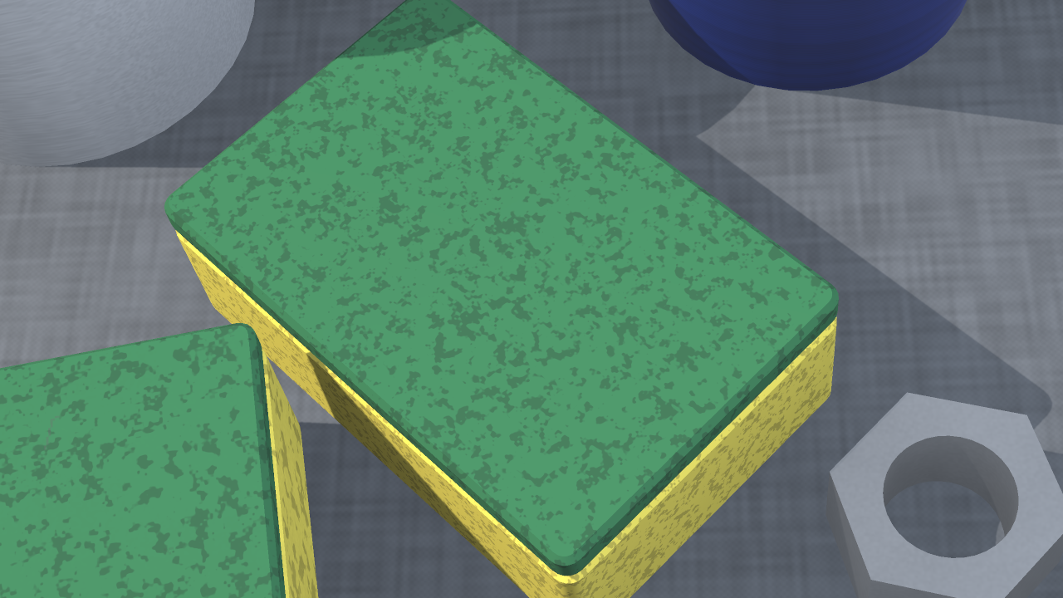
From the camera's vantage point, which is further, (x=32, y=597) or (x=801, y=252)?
(x=801, y=252)

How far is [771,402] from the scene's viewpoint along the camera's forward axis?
28.6 centimetres

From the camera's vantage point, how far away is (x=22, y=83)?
0.33 metres

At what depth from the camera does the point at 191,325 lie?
0.33m

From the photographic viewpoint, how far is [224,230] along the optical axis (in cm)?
29.8

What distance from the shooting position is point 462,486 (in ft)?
0.90

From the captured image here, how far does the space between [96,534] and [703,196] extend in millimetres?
107

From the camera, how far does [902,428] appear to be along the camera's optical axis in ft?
0.94

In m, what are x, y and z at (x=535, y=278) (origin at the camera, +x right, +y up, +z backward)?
(0.001, 0.003, -0.287)

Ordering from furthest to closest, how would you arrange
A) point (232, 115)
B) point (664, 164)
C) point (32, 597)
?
point (232, 115) → point (664, 164) → point (32, 597)

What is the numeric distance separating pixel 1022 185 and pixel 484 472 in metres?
0.12

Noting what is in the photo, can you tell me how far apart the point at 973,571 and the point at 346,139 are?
0.12 meters

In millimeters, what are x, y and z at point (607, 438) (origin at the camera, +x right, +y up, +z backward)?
(11, -21, -272)

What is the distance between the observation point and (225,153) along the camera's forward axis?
1.002 feet

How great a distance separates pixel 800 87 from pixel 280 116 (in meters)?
0.10

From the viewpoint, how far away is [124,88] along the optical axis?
13.27 inches

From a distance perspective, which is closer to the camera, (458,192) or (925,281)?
(458,192)
